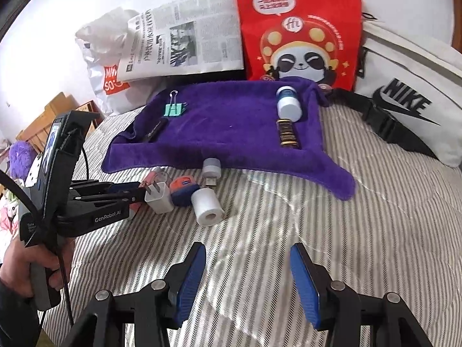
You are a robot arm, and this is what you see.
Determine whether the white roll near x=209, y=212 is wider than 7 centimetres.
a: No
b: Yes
a
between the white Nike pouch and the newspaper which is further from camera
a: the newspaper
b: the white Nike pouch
a
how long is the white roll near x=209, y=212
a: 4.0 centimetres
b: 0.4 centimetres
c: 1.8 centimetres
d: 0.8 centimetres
a
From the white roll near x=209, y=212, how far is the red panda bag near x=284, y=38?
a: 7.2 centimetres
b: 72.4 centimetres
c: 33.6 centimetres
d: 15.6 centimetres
c
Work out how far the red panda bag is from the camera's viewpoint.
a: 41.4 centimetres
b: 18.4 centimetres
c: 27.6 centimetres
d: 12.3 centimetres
c
